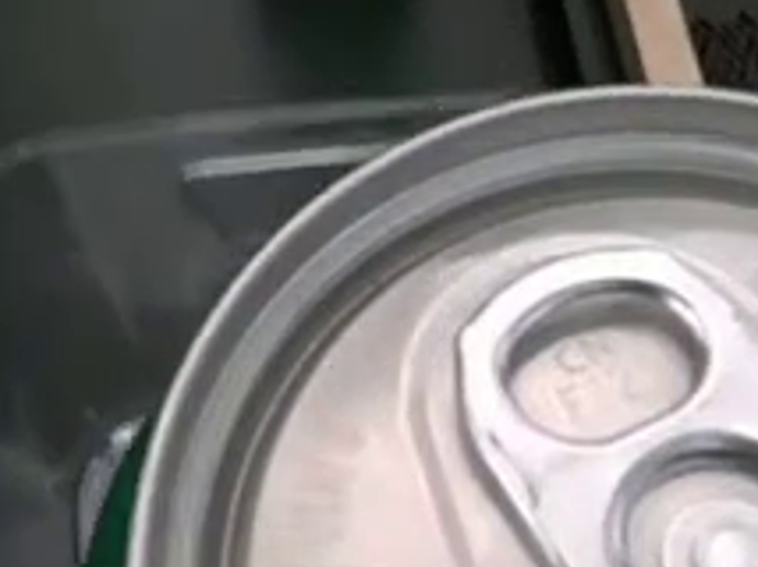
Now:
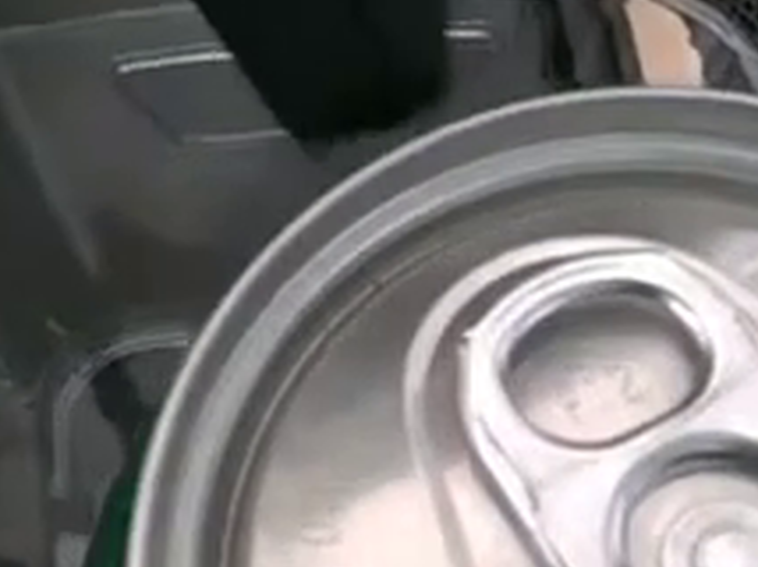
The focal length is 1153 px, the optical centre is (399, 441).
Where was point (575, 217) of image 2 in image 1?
moved
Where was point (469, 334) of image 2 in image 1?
moved
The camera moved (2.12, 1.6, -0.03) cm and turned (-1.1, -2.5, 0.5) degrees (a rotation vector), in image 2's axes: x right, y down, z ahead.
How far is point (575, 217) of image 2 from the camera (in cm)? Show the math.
In image 1: it moved, so can't triangulate
Depth ≈ 6.8 cm
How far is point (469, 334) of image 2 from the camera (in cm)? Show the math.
In image 1: it moved, so can't triangulate
Depth ≈ 6.3 cm
